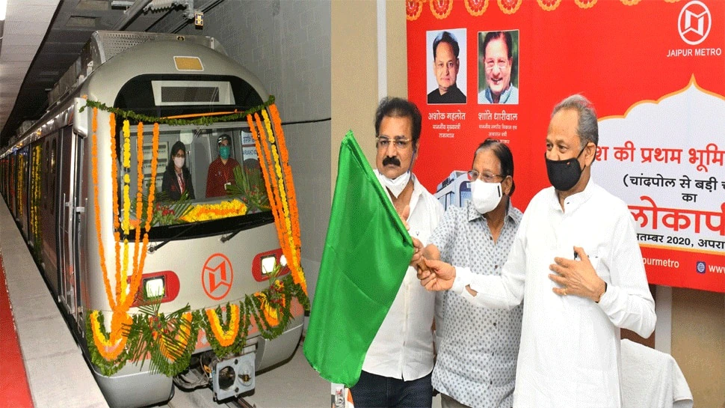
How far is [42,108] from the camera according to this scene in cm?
2205

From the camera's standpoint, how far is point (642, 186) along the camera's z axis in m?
2.84

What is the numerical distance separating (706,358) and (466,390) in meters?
1.26

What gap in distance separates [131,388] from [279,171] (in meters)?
1.95

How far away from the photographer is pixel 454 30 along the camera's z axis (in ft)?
11.6

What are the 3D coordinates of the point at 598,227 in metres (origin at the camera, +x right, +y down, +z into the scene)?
(0.79, 0.08, 2.12)

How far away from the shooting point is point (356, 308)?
2.56 meters

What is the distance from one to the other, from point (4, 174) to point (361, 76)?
19.4m

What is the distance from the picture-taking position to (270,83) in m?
8.06

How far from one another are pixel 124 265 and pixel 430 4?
2.68 m

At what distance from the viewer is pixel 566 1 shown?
120 inches

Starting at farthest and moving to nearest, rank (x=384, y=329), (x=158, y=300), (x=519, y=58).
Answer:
(x=158, y=300) > (x=519, y=58) > (x=384, y=329)

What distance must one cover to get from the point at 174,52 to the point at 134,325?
2081mm

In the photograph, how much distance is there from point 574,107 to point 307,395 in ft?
12.4

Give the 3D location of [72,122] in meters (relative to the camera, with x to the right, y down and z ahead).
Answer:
(-2.16, -0.60, 4.72)

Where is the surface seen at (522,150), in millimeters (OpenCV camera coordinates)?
(830, -275, 3295)

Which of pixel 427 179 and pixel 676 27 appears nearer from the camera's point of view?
pixel 676 27

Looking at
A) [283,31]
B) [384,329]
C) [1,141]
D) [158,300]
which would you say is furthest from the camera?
[1,141]

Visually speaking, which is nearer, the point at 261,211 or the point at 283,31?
the point at 261,211

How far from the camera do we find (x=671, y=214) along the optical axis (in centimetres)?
277

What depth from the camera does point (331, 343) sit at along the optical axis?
8.43 ft

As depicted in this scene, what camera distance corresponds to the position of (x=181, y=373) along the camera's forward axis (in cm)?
541

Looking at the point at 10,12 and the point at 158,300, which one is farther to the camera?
the point at 10,12
